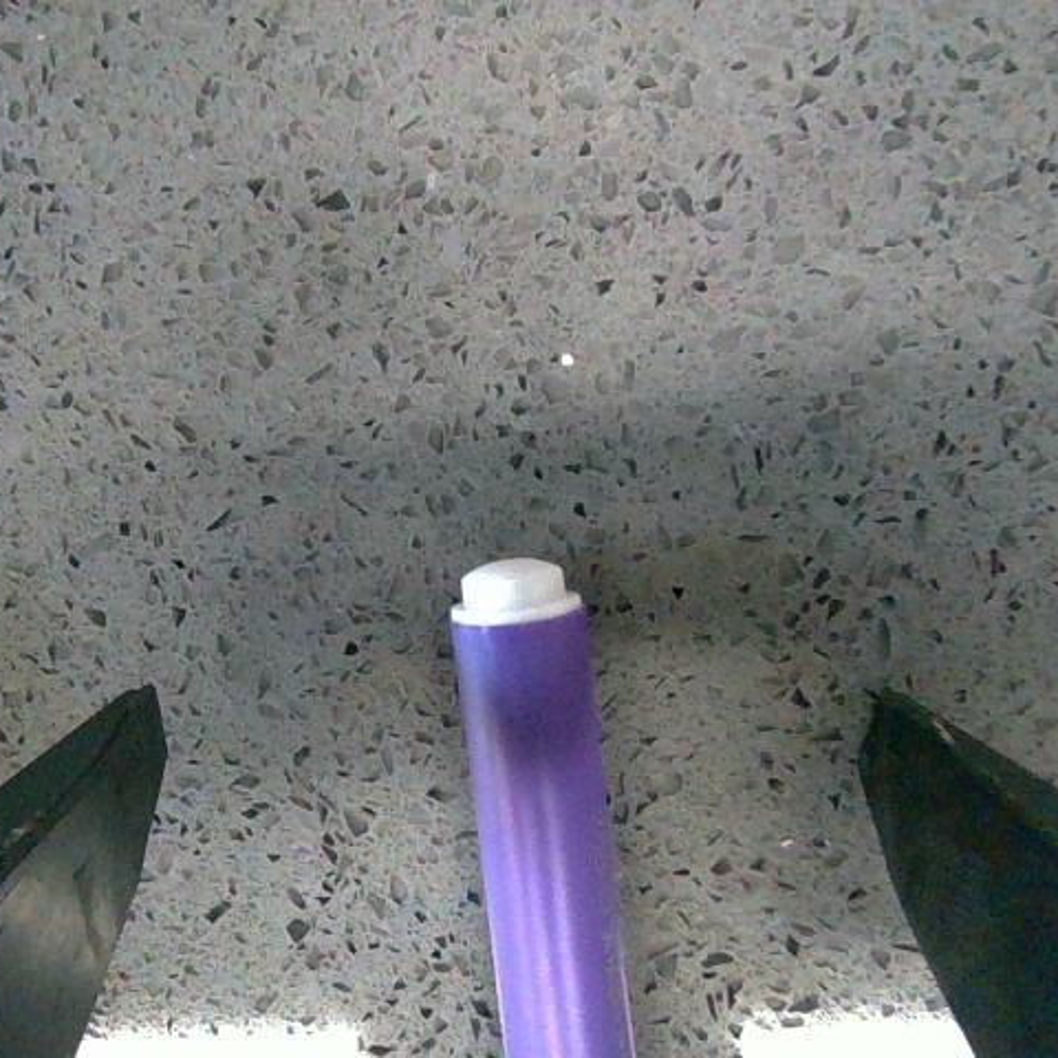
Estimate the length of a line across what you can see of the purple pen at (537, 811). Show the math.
Physical size ≈ 1.5 cm
Endpoints: (476, 819), (605, 804)
Apparent size = √((605 - 476)² + (819 - 804)²) = 130 px
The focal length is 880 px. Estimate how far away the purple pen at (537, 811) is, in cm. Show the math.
Distance from the camera = focal length × physical size / apparent size = 880 × 1.5 / 130 = 10.2 cm
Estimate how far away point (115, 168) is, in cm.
11.4
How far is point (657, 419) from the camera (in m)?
0.106
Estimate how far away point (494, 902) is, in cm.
10.0
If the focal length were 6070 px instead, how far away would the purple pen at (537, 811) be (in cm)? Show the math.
Distance from the camera = focal length × physical size / apparent size = 6070 × 1.5 / 130 = 70.0 cm
